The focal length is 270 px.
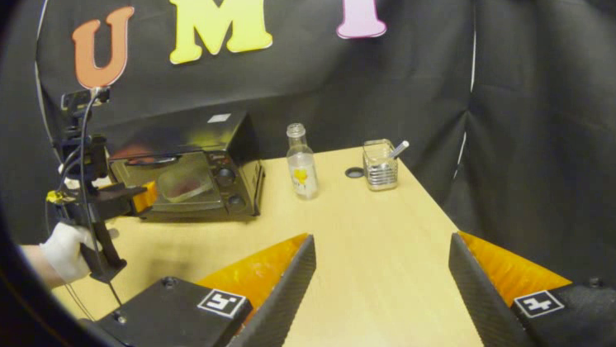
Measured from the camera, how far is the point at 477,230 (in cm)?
90.7

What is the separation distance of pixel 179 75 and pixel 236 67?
0.211 metres

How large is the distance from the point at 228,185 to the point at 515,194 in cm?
84.1

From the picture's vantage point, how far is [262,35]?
2.310 ft

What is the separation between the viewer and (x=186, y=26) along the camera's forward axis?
2.210 ft

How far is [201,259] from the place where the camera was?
0.474 meters

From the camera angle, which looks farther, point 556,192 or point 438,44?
point 438,44

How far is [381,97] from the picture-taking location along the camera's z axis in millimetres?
807

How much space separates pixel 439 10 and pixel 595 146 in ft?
2.339

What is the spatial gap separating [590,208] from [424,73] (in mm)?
731

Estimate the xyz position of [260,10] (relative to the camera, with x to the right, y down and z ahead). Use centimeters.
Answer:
(-18.6, -55.2, 66.3)

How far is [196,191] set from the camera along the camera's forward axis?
1.747 ft

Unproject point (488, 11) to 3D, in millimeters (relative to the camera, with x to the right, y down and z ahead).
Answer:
(567, -609, 553)

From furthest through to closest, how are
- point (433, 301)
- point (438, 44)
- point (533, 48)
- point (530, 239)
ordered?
point (438, 44) → point (530, 239) → point (533, 48) → point (433, 301)

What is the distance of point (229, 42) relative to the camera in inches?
27.98

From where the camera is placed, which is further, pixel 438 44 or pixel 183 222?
pixel 438 44

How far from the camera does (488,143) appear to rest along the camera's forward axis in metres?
0.760

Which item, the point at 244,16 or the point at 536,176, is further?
the point at 244,16

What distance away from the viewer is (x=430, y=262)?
392mm

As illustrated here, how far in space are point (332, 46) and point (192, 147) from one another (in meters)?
0.542

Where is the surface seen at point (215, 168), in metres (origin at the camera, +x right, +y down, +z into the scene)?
(-0.180, -0.006, 0.483)

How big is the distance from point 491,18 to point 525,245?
2.954 feet

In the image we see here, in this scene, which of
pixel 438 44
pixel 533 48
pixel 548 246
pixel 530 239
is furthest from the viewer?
pixel 438 44
